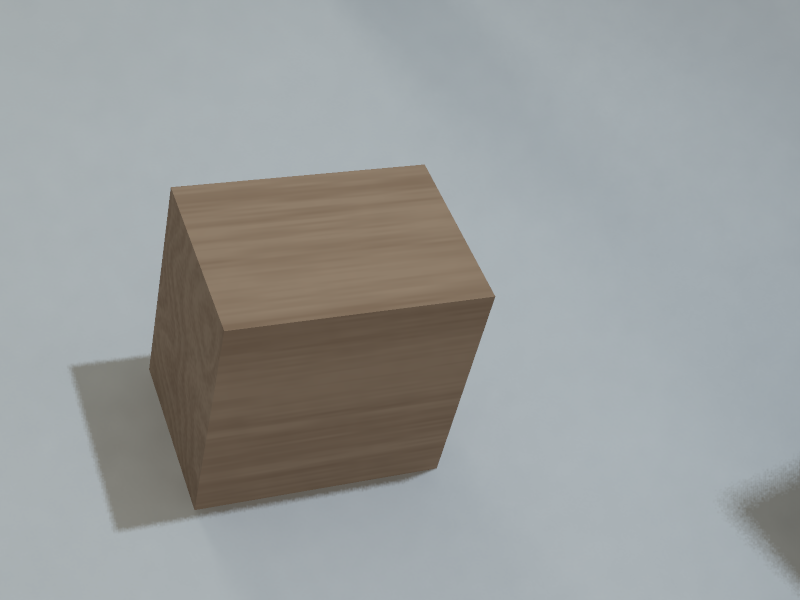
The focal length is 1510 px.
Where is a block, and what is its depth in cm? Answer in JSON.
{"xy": [312, 330], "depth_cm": 33.5}
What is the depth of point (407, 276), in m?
0.348
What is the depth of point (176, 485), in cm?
37.4
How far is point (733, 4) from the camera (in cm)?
58.7
